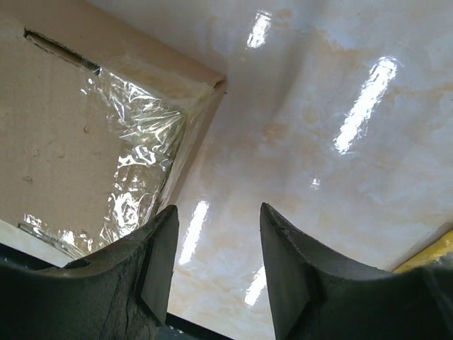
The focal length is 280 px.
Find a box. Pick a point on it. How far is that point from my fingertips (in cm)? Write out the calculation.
Where the fingertips would meet: pixel (219, 210), depth ≈ 14.9 cm
Box: pixel (88, 157), depth ≈ 11.6 cm
Forward = object depth - fingertip depth = 11.6 - 14.9 = -3.3 cm
Right of the fingertips ≈ -5.4 cm
Down from the fingertips ≈ -2.6 cm
Straight-line distance = √(forward² + right² + down²) = √((-3.3)² + (-5.4)² + (-2.6)²) = 6.8 cm
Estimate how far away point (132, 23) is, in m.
0.146
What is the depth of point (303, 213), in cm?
18.0
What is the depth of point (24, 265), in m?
0.284
